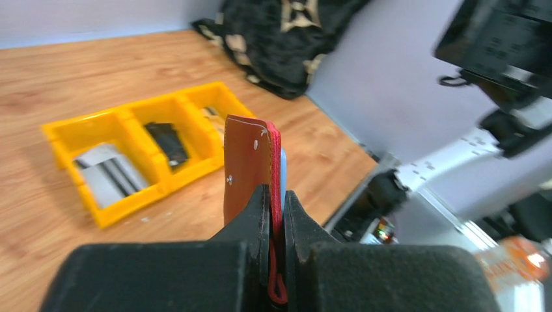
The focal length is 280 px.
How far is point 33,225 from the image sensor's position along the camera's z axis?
1.351ft

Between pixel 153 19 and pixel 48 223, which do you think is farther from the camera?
pixel 153 19

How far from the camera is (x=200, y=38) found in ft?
2.878

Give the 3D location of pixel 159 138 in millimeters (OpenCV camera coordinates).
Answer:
(-246, -41, 566)

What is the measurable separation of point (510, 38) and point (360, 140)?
735mm

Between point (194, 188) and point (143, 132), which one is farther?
point (194, 188)

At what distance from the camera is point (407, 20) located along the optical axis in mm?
728

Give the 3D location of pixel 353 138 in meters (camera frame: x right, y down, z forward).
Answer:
(0.246, -0.071, 0.959)

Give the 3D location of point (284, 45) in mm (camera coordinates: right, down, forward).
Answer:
(8, -298, 737)

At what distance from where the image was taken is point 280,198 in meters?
0.117

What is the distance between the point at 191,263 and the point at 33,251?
51.0 cm

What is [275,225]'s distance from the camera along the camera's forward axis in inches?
4.16

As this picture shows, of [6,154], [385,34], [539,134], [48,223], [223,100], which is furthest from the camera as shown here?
[385,34]

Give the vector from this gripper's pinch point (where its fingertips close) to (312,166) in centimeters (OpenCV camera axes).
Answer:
(8.2, 0.0, 58.6)

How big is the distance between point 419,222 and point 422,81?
0.393m

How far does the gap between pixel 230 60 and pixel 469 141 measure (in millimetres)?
678

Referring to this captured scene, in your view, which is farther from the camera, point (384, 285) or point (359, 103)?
point (359, 103)

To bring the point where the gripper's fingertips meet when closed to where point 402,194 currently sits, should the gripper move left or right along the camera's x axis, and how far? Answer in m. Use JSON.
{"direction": "right", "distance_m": 0.252}

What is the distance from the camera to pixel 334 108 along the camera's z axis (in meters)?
0.961

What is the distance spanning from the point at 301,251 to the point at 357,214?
25.54 inches

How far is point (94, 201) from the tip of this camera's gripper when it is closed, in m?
0.377

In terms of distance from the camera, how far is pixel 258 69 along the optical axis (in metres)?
0.805

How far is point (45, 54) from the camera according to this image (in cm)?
60.1

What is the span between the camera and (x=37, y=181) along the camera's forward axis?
17.66 inches

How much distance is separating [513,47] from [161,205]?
52.7 centimetres

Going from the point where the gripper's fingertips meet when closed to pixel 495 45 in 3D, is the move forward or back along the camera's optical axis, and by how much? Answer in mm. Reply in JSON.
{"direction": "forward", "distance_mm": 83}

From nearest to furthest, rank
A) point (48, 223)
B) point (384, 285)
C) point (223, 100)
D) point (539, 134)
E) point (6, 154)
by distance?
point (384, 285), point (48, 223), point (6, 154), point (539, 134), point (223, 100)
